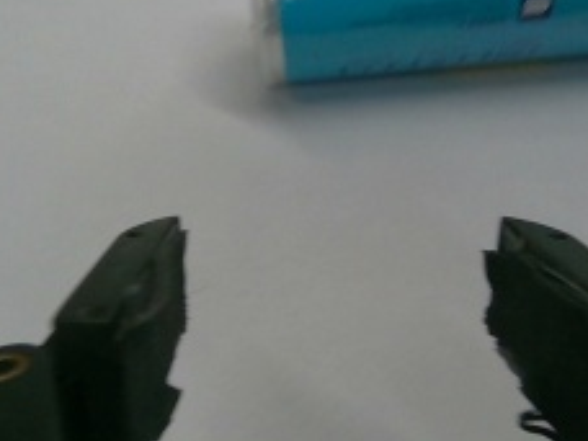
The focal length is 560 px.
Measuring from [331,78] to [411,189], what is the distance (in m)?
0.057

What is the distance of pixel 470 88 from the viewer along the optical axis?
243 mm

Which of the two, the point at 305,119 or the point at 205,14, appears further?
the point at 205,14

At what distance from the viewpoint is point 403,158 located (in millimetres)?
223

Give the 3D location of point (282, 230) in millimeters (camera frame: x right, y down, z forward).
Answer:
(-4, 4, 205)

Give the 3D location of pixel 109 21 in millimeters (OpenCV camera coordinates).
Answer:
(-88, -95, 268)

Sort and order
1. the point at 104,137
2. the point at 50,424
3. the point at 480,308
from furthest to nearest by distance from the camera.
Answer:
the point at 104,137
the point at 480,308
the point at 50,424

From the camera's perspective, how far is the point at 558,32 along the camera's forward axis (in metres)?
0.220

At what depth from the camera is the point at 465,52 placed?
0.224 m

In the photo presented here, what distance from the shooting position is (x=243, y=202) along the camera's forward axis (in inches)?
8.36

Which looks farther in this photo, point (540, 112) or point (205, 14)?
point (205, 14)

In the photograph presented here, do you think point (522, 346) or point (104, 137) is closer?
point (522, 346)

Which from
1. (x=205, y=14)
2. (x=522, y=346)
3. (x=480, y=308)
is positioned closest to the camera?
(x=522, y=346)

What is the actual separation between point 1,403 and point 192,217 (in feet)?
0.492

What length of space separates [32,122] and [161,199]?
72 mm

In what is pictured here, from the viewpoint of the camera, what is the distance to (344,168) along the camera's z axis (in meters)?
0.221

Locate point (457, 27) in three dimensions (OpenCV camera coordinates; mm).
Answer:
(61, -73, 211)

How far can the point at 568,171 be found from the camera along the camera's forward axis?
0.219 meters

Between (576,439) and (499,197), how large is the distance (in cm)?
14.7

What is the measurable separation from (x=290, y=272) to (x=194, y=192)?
5.0 cm

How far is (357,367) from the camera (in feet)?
0.587

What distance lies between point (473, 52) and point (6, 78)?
201 mm

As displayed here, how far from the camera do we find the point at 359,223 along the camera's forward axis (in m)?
0.207
